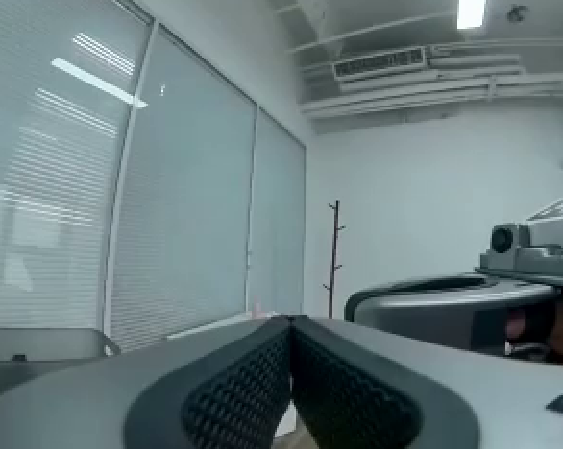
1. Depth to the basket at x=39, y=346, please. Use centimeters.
approx. 68.5 centimeters
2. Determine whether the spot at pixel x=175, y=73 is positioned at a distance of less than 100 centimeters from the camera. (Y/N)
N
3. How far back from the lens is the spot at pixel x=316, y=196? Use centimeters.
approx. 313.1 centimeters
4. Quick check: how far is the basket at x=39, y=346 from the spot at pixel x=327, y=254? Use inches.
approx. 101.8 inches
